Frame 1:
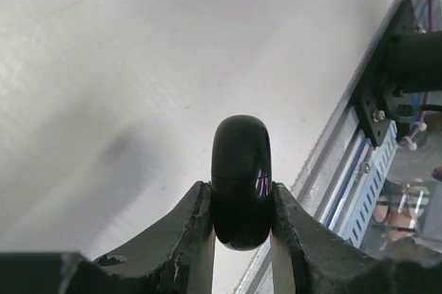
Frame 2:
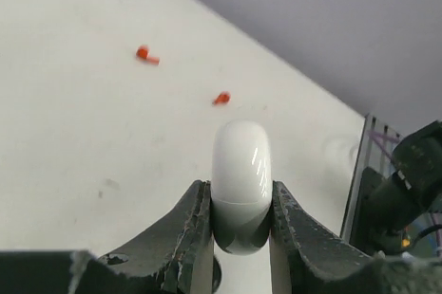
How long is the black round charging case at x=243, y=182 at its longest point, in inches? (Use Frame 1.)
1.8 inches
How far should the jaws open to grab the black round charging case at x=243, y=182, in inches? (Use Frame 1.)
0.8 inches
